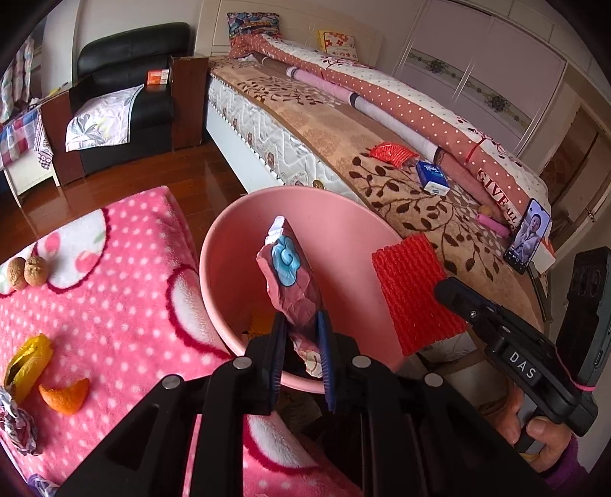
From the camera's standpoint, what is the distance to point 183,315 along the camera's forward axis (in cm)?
17.1

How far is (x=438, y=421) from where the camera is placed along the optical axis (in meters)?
0.047

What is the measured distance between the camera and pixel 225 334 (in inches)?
5.81

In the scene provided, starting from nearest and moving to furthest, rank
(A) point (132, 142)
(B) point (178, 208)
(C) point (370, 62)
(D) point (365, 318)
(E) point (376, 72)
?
(B) point (178, 208), (D) point (365, 318), (E) point (376, 72), (A) point (132, 142), (C) point (370, 62)

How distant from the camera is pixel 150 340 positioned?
6.15 inches

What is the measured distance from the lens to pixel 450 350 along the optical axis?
0.358m

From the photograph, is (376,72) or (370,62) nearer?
(376,72)

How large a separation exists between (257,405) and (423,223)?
376 mm

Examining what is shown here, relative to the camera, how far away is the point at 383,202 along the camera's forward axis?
0.385m

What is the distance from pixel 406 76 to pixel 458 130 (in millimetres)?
2662

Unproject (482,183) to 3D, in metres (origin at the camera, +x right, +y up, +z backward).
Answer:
(0.399, 0.170, -0.393)

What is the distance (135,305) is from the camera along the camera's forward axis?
6.62 inches

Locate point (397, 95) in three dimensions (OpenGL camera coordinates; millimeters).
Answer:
(252, 440, -483)

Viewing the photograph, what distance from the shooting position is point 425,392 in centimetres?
6.1

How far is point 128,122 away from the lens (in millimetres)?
736

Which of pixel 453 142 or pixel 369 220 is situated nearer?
pixel 369 220

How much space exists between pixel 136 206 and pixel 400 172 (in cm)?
44.4

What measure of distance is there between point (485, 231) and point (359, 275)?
32.3 centimetres

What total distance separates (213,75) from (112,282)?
1.151 meters

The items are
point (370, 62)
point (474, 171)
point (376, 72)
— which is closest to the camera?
point (474, 171)

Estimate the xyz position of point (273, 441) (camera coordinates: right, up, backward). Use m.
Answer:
(-0.022, -0.132, -0.133)

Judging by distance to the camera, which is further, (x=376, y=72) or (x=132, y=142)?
(x=132, y=142)

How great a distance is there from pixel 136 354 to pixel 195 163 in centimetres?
116.3
